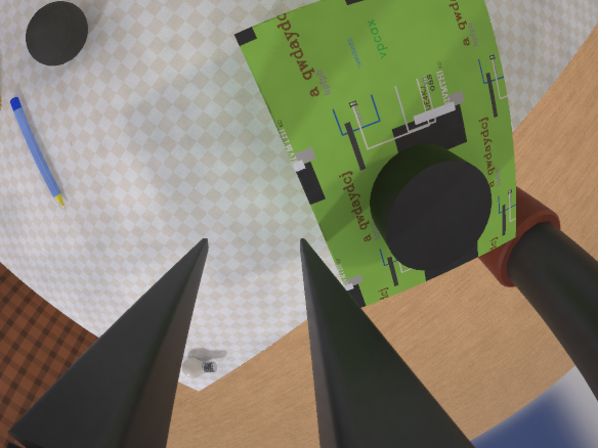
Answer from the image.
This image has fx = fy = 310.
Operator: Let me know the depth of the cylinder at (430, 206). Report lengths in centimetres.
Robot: 11.2 cm
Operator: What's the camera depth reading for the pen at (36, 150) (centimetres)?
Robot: 17.1 cm
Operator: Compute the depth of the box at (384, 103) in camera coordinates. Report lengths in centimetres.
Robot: 11.3 cm
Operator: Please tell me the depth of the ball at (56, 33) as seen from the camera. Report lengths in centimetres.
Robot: 11.1 cm
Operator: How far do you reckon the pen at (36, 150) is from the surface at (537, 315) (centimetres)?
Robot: 243.6 cm
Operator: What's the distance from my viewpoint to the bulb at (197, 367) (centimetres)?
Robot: 28.2 cm
